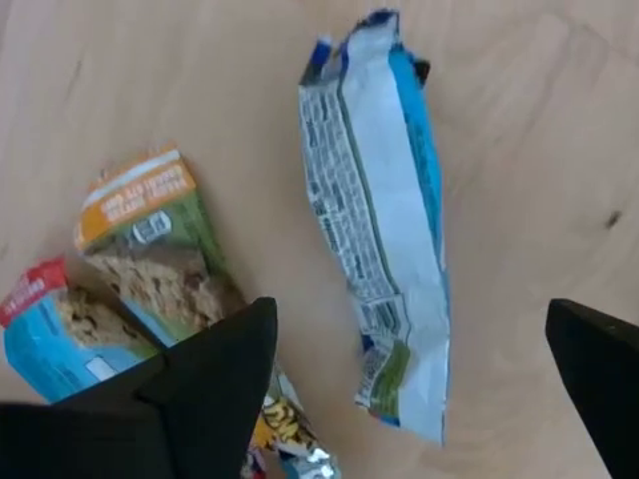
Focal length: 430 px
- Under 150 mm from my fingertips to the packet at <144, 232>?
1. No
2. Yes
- 2
